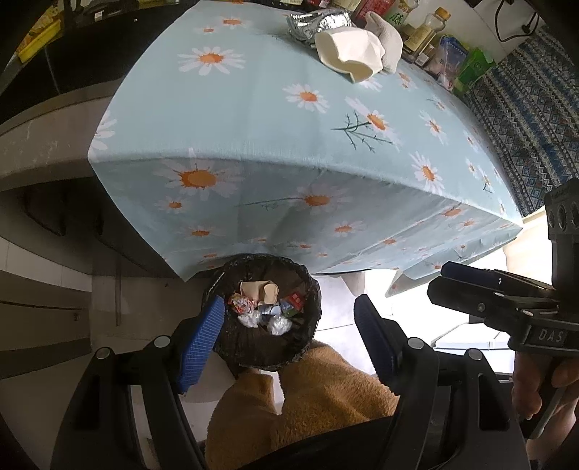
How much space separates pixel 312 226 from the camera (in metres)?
0.273

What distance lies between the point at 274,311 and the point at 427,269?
21.94 inches

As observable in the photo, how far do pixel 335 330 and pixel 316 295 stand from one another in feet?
2.216

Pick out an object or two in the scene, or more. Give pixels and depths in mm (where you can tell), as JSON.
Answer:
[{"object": "black-lined trash bin", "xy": [231, 347], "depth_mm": 415}, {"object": "light blue daisy cloth", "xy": [253, 108], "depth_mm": 142}, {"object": "white cloth", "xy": [389, 43]}, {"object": "crushed white paper cup", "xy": [349, 54], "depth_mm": 183}]

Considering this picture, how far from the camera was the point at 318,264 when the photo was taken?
1.696ft

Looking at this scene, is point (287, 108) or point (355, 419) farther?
point (355, 419)

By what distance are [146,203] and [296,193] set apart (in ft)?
0.438

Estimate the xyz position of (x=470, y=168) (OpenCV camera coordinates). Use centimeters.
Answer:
(29.5, -12.1, 26.4)

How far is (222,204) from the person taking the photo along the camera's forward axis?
0.194m

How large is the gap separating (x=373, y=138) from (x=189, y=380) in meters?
0.217

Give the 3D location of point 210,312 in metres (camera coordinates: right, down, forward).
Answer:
(-0.038, 0.033, 0.097)

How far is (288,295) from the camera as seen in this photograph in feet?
1.709

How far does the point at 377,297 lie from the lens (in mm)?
1160

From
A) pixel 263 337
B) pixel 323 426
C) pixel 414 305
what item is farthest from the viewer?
pixel 414 305

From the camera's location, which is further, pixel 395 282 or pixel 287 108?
pixel 395 282

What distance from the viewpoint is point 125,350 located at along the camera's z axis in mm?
669

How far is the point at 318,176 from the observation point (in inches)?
6.25

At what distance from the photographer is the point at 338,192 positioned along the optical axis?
0.187 metres
